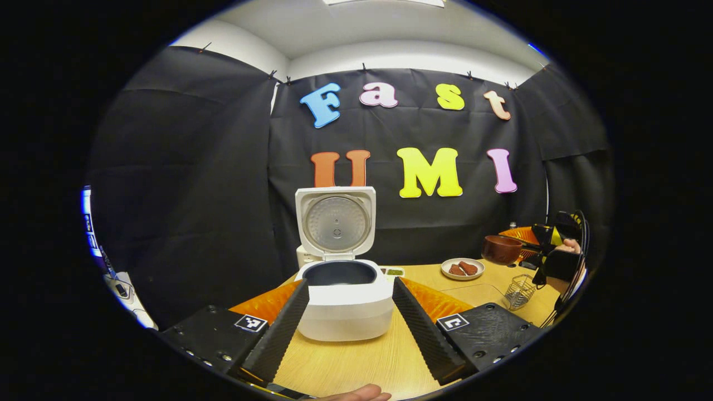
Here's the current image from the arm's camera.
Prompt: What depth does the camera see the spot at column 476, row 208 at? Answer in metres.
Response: ~0.751 m

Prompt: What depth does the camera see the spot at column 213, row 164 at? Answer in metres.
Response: ~0.577 m

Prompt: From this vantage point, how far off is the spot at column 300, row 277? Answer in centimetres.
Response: ~39.7 cm

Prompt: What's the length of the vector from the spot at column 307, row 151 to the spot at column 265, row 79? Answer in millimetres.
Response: ~680 mm

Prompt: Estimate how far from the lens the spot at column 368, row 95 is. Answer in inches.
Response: ~33.3 in

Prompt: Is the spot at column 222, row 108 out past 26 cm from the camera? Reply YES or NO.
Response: YES

